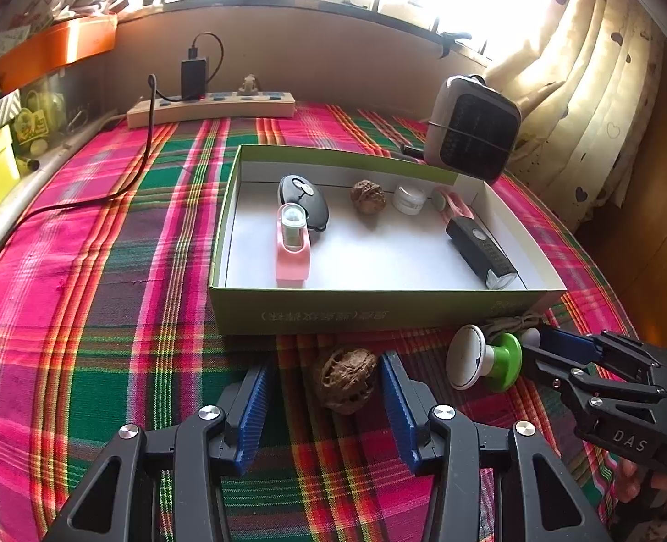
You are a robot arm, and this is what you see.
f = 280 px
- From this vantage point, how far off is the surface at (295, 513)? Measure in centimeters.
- 8.0 cm
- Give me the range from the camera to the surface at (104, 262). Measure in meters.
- 0.139 m
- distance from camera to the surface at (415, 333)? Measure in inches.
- 6.0 in
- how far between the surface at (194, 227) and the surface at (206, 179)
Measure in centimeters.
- 6.5 cm
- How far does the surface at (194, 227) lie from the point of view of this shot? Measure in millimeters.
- 176 mm
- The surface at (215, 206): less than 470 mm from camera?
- Yes
